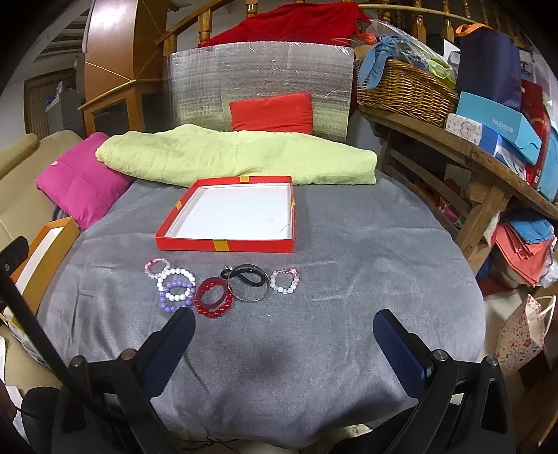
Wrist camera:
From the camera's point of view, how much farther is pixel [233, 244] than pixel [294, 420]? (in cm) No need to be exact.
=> 17 cm.
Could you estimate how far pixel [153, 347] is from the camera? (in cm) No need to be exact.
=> 7 cm.
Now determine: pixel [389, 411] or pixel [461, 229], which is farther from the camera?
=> Pixel [461, 229].
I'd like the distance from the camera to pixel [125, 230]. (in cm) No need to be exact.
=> 42 cm.
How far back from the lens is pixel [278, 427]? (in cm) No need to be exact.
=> 18 cm.
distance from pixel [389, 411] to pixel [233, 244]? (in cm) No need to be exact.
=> 35 cm.
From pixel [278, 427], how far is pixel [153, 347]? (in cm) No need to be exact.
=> 21 cm.
